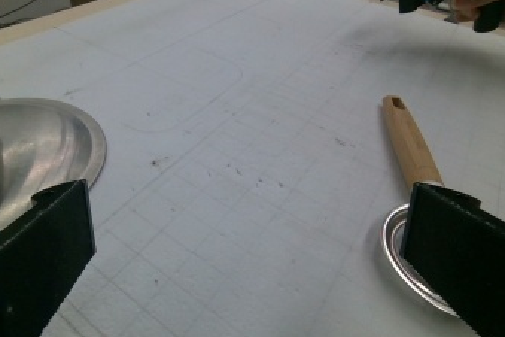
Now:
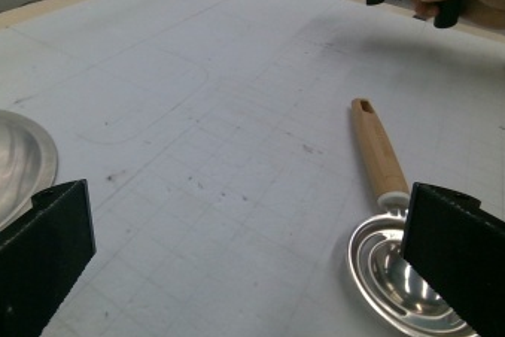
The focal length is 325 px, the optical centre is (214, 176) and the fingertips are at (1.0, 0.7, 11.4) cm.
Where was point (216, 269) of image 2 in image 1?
[256, 246]
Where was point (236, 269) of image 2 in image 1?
[274, 247]
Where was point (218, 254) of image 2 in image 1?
[257, 233]
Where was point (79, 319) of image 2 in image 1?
[132, 284]
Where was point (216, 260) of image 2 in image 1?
[256, 238]
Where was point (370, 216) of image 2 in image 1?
[402, 204]
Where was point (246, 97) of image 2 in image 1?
[279, 94]
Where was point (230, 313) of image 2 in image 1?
[270, 286]
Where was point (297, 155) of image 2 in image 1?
[330, 147]
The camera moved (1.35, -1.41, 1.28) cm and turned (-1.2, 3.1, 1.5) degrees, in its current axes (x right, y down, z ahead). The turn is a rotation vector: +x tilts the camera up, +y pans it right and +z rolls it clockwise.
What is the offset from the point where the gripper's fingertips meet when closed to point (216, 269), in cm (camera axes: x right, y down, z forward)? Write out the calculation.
Match in image 1: (256, 246)
Lens distortion: small
Without the rotation = (256, 246) rotated by (1.2, -3.1, -1.5) degrees = (240, 238)
Shift in y = 238 − 269 = -31 px
Pixels from centre = 238 − 176 = 62 px
Depth = (focal length × move down − pixels from centre × move ahead) ÷ shift = (325 × (-1.41) − 62 × 1.28) ÷ (-31) = (-458.25 − 79.36) ÷ (-31) = -537.61 ÷ (-31) = 17.3 cm
Right of the camera = (x − centre x) × depth ÷ focal length = (216 − 214) × 17.3 ÷ 325 = 0.1 cm
Down from the camera = (y − centre y) × depth ÷ focal length = (269 − 176) × 17.3 ÷ 325 = 5.0 cm
Offset = (right, down, depth) − fingertips = (0.1, 5.0, 17.3) − (1.0, 0.7, 11.4) = (-0.9, 4.3, 5.9) cm
Is that point where the fingertips would close? no
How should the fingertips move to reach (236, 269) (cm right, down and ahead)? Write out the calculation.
Match in image 1: (274, 247)
Lens distortion: small
Without the rotation = (274, 247) rotated by (1.2, -3.1, -1.5) degrees = (257, 238)
Shift in y = 238 − 269 = -31 px
Pixels from centre = 238 − 176 = 62 px
Depth = (focal length × move down − pixels from centre × move ahead) ÷ shift = (325 × (-1.41) − 62 × 1.28) ÷ (-31) = (-458.25 − 79.36) ÷ (-31) = -537.61 ÷ (-31) = 17.3 cm
Right of the camera = (x − centre x) × depth ÷ focal length = (236 − 214) × 17.3 ÷ 325 = 1.2 cm
Down from the camera = (y − centre y) × depth ÷ focal length = (269 − 176) × 17.3 ÷ 325 = 5.0 cm
Offset = (right, down, depth) − fingertips = (1.2, 5.0, 17.3) − (1.0, 0.7, 11.4) = (0.2, 4.3, 5.9) cm
Is that point where the fingertips would close? no
